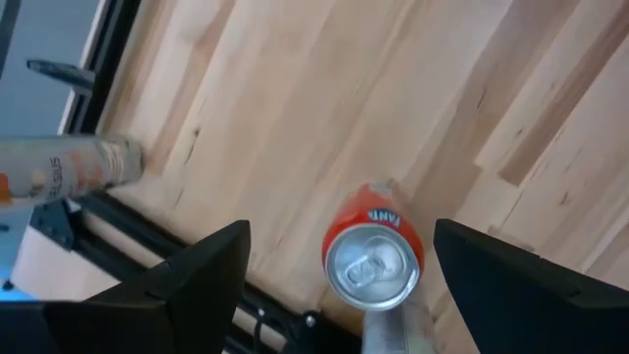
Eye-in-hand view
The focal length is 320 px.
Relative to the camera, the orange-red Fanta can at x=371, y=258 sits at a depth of 19 centimeters.
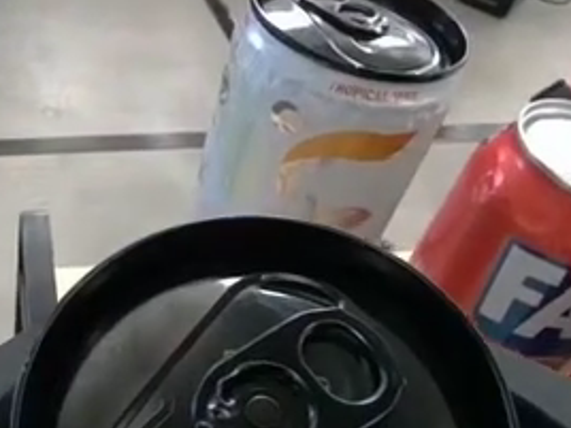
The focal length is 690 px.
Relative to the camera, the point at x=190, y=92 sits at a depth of 224 centimeters.
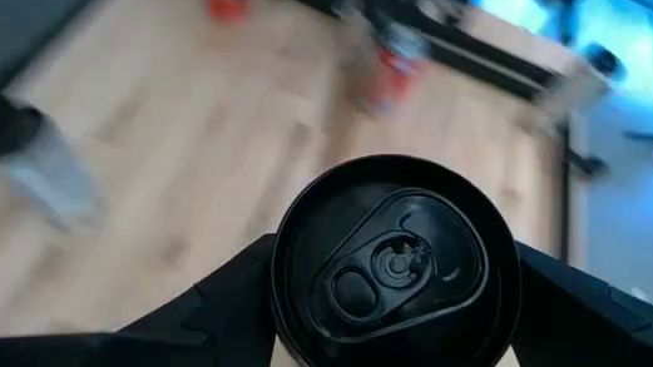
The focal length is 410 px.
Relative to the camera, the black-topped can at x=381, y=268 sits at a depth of 9 centimeters.
